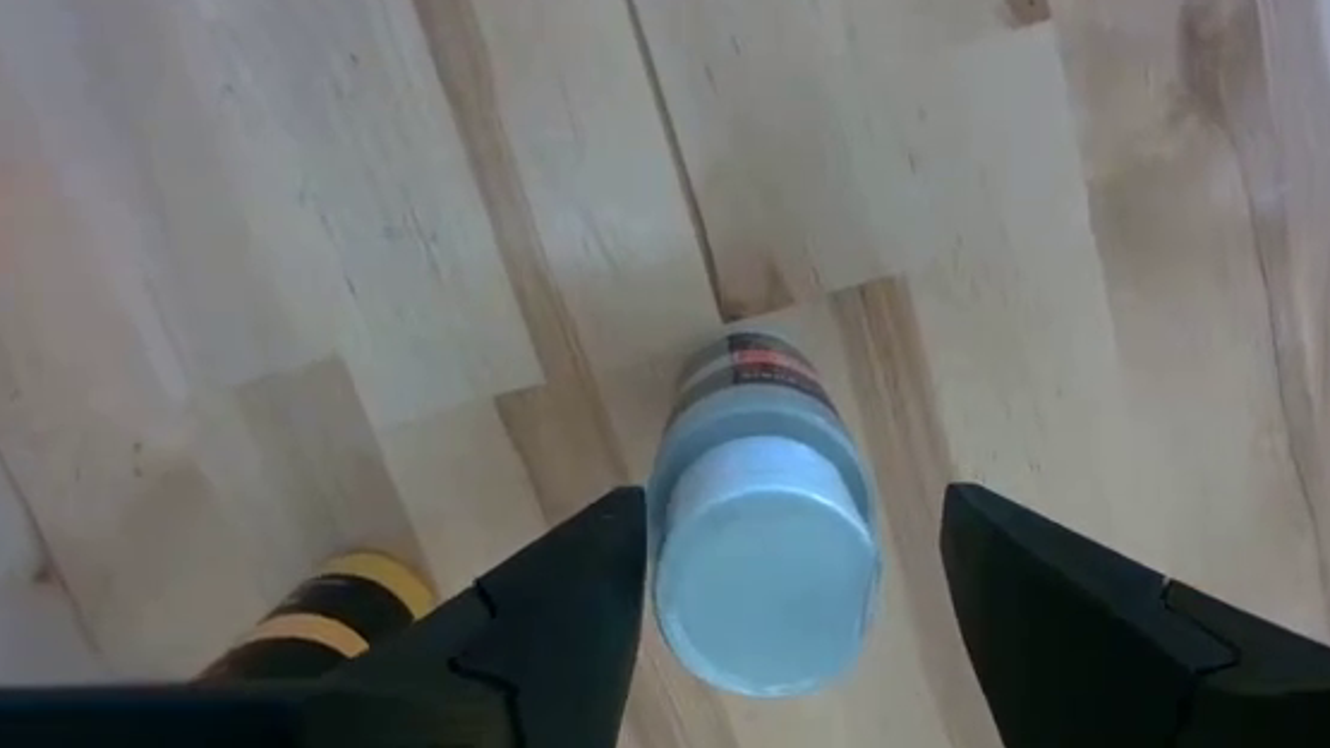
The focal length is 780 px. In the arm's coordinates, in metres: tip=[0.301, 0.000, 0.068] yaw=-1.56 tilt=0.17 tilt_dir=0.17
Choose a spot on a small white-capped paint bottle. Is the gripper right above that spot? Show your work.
Small white-capped paint bottle: pixel (763, 535)
Spot straight below the gripper: (814, 524)
Error right in the picture ~ -0.007 m
Error up in the picture ~ 0.006 m
Picture right, in the arm's axes = (cos(yaw), sin(yaw)) = (cos(-1.56), sin(-1.56)) = (0.011, -1.000)
Picture up, in the arm's axes = (-sin(yaw), cos(yaw)) = (1.000, 0.011)
Move = error right * picture right + error up * picture up = -0.007 * (0.011, -1.000) + 0.006 * (1.000, 0.011) = (0.006, 0.007) m
Target = tip + move = (0.301, 0.000) + (0.006, 0.007) = (0.307, 0.007) m
Distance to move = sqrt(0.006**2 + 0.007**2) = 0.009 m
Lined up (within 0.02 m)? 0.009 < 0.02, so yes
